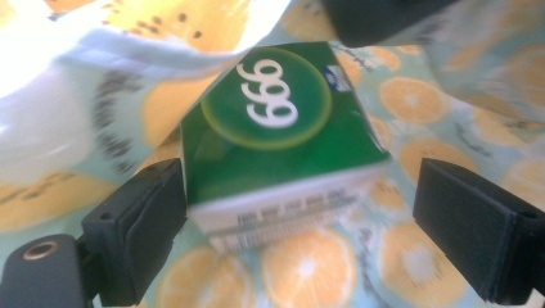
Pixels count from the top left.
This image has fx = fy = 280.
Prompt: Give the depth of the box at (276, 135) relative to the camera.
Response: 9.8 centimeters from the camera.

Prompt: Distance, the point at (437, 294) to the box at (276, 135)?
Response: My estimate is 12.8 centimeters.

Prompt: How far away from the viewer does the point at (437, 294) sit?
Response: Its depth is about 14.6 centimeters.

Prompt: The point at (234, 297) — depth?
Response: 14.3 centimeters from the camera.

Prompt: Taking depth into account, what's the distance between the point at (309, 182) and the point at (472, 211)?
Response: About 5.0 centimeters apart.

